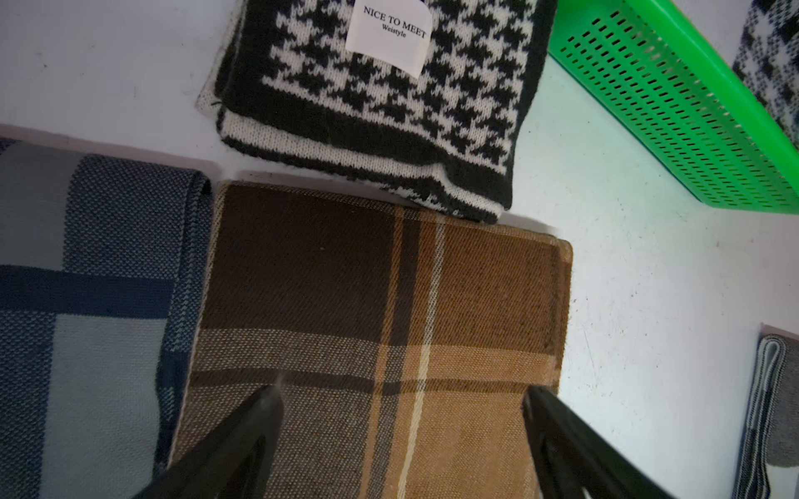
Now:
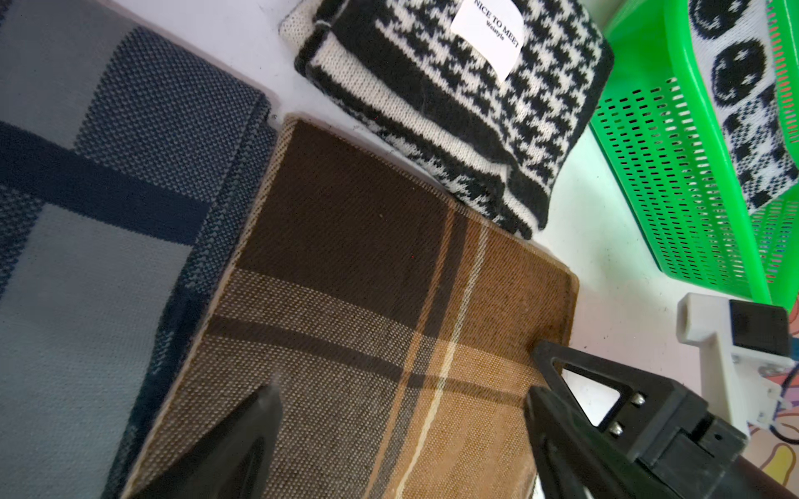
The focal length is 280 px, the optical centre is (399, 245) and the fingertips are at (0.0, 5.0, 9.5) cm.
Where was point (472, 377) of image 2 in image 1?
[455, 373]
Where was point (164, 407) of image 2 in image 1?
[172, 448]
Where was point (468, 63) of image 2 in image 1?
[373, 76]
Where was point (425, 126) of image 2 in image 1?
[341, 155]
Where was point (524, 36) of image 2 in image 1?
[433, 19]
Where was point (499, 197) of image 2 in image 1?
[442, 194]
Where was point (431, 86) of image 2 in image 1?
[334, 116]
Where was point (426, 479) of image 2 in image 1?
[426, 472]
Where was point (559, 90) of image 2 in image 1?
[491, 58]
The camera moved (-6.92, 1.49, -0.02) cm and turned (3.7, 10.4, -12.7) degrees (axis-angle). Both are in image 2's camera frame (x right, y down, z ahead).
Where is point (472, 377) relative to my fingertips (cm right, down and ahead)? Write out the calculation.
In image 1: (455, 373)
Lens distortion: small
With the camera's turn undone = (455, 373) rotated by (-3.7, -10.4, 12.7) degrees = (373, 398)
Shift in x = 373 - 472 = -99 px
Pixels from centre = 373 - 399 = -26 px
Depth = (focal length * move right - pixels from centre * move ahead) / shift = (280 * (-6.92) - (-26) * (-0.02)) / (-99) = (-1937.6 - 0.52) / (-99) = -1938.12 / (-99) = 19.6 cm
Right of the camera ~ 5.1 cm
Down from the camera ~ 8.7 cm
From the fingertips = (right, down, depth) - fingertips = (5.1, 8.7, 19.6) - (0.0, 5.0, 9.5) = (5.1, 3.7, 10.1) cm
Between the fingers? no
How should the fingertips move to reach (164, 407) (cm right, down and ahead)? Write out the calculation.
In image 1: (172, 448)
Lens distortion: small
With the camera's turn undone = (172, 448) rotated by (-3.7, -10.4, 12.7) degrees = (-1, 448)
Shift in x = -1 - 164 = -165 px
Pixels from centre = -1 - 399 = -400 px
Depth = (focal length * move right - pixels from centre * move ahead) / shift = (280 * (-6.92) - (-400) * (-0.02)) / (-165) = (-1937.6 - 8) / (-165) = -1945.6 / (-165) = 11.8 cm
Right of the camera ~ -10.0 cm
Down from the camera ~ 6.4 cm
From the fingertips = (right, down, depth) - fingertips = (-10.0, 6.4, 11.8) - (0.0, 5.0, 9.5) = (-10.0, 1.4, 2.3) cm
Between the fingers? no
